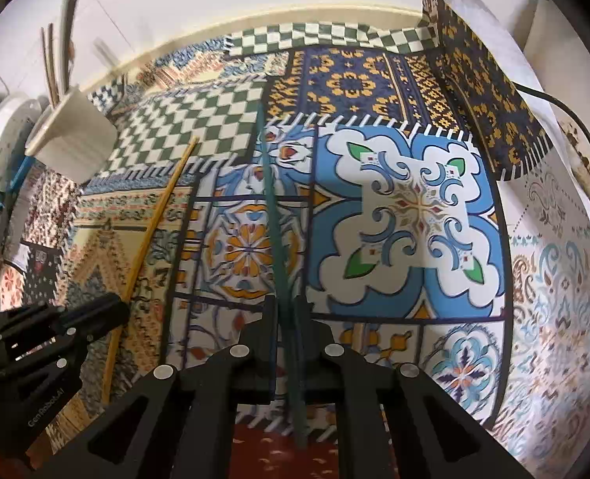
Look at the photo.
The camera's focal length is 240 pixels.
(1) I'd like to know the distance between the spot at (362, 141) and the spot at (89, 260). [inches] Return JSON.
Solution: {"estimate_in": 9.7}
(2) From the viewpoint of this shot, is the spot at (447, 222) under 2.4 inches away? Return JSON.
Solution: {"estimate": false}
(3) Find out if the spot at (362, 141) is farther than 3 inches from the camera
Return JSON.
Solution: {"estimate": true}
